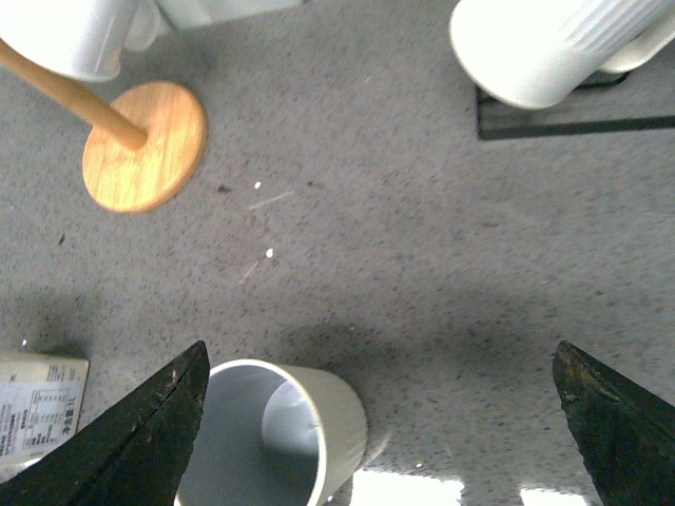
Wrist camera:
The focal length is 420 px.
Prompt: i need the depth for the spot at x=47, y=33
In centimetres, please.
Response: 24.6

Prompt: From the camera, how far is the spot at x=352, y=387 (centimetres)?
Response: 27.9

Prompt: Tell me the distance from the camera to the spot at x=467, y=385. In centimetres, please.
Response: 25.9

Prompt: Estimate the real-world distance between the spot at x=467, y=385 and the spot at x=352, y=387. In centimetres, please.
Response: 7.4

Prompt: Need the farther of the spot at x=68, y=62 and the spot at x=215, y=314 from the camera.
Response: spot at x=215, y=314

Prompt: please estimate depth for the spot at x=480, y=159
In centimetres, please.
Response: 29.8

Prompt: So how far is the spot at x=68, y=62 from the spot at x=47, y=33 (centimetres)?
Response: 1.8

